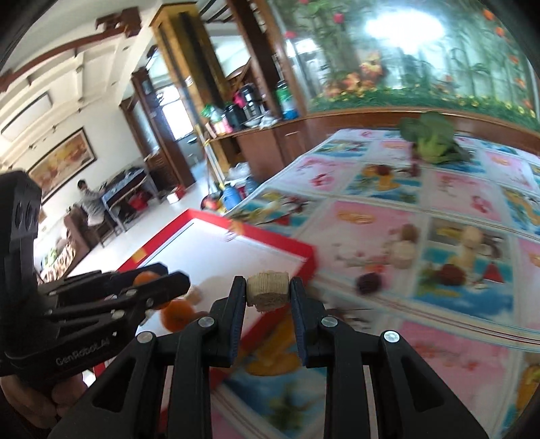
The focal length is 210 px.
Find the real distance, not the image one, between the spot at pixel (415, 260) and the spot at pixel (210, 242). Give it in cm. 26.9
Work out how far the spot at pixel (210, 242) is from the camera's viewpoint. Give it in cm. 29.9
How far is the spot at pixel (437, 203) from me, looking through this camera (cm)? 21.8
